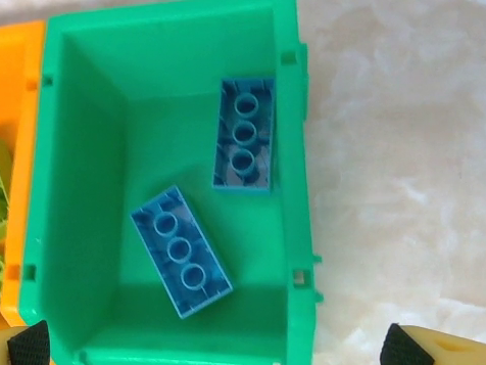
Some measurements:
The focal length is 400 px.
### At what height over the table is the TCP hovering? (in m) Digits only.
0.137

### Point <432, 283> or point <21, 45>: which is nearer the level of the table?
point <432, 283>

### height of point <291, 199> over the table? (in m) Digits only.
0.078

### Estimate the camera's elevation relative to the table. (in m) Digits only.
0.234

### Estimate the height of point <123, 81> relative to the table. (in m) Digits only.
0.027

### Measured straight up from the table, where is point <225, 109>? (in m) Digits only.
0.023

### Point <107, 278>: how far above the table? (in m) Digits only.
0.018

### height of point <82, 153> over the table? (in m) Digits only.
0.054

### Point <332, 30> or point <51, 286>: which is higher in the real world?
point <51, 286>

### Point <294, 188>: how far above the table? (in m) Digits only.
0.078

